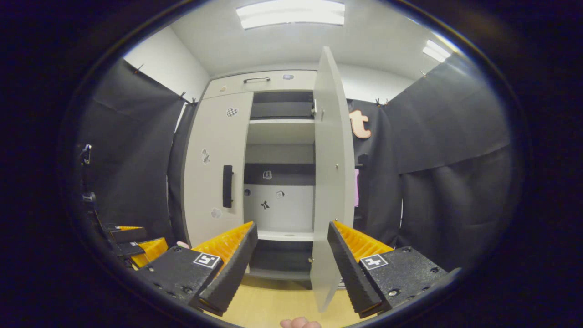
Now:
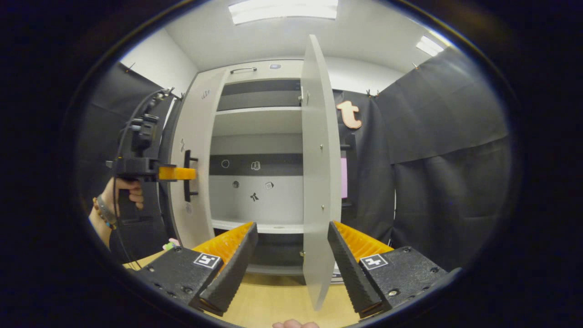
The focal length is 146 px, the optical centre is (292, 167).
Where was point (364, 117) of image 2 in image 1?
[373, 127]
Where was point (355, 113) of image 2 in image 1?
[365, 122]
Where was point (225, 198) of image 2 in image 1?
hidden
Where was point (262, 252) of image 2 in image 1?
[270, 258]
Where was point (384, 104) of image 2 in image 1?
[393, 113]
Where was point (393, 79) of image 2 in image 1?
[402, 88]
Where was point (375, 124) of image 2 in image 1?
[384, 134]
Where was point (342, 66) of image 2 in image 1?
[351, 75]
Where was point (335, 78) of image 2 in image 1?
[345, 87]
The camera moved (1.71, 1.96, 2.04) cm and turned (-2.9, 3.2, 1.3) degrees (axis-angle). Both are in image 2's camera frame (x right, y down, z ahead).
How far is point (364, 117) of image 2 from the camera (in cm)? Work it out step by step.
In image 1: (373, 127)
Lens distortion: too large to triangulate
Estimated depth ≈ 107.0 cm
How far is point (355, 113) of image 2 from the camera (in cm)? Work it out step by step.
In image 1: (365, 122)
Lens distortion: too large to triangulate
Estimated depth ≈ 107.8 cm
